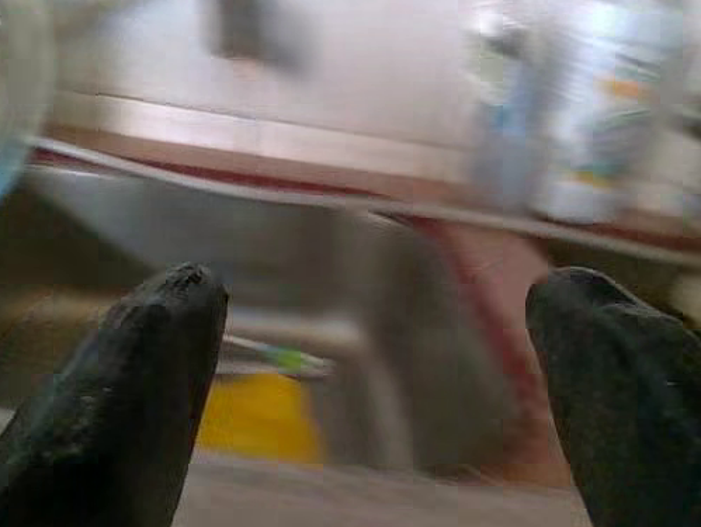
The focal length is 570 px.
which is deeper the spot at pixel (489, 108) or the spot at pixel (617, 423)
The spot at pixel (489, 108)
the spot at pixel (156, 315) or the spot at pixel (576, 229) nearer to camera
The spot at pixel (156, 315)
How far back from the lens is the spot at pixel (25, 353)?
Approximately 45.1 centimeters
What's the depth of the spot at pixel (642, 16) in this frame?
Approximately 46.1 centimeters
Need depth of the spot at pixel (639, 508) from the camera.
Approximately 6.8 centimeters
